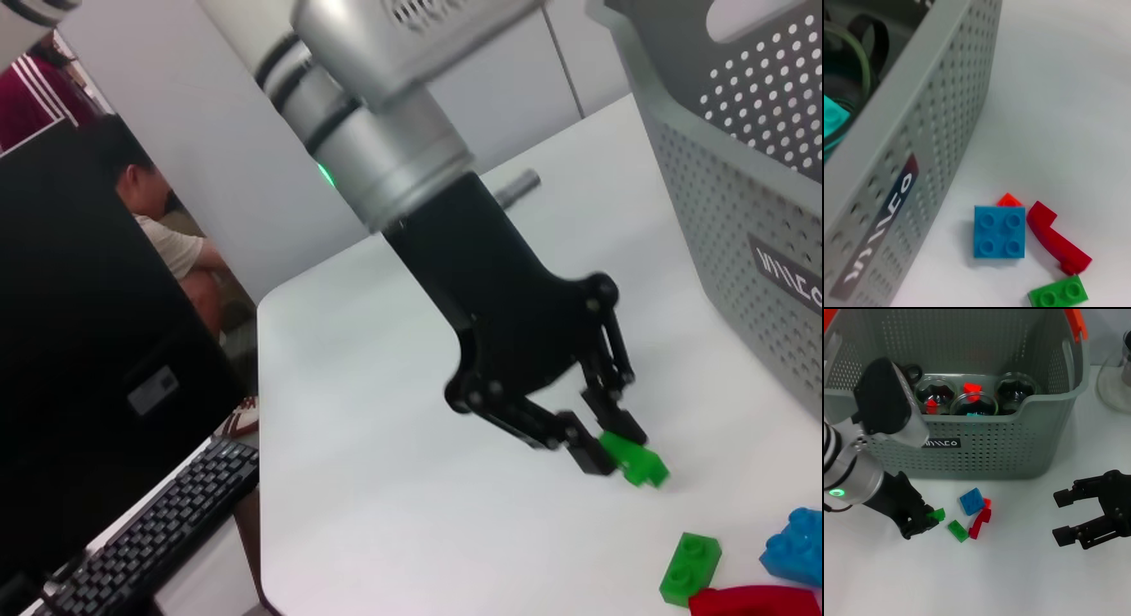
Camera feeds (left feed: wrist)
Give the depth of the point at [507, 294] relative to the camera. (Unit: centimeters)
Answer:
33.6 centimeters
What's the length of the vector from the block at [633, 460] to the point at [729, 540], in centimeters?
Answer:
5.3 centimeters
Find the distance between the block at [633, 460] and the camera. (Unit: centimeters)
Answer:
37.1 centimeters
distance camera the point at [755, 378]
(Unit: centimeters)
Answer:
40.6 centimeters
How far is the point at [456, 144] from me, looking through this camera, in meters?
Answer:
0.322 meters
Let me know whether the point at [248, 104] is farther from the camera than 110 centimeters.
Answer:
no
